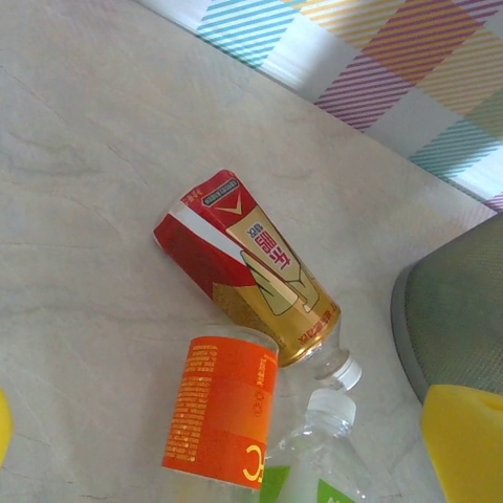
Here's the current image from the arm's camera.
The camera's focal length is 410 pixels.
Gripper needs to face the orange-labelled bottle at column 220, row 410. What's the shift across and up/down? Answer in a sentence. Along its own axes, the gripper should go toward the orange-labelled bottle at column 220, row 410 by 0.2 in right and 4.1 in down.
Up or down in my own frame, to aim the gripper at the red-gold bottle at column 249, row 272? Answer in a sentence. For pointing at the red-gold bottle at column 249, row 272, the required vertical shift in the end effector's frame is down.
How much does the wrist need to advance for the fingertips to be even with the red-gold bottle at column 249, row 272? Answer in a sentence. To be level with the red-gold bottle at column 249, row 272, the gripper must still advance 6.8 in.
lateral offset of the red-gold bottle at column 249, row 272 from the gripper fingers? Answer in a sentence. The arm's lateral step to align the jaws with the red-gold bottle at column 249, row 272 is 1.0 in right.
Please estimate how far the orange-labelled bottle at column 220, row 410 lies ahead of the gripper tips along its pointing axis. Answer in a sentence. Measured along the approach axis, the fingertips are short of the orange-labelled bottle at column 220, row 410 by 3.8 in.
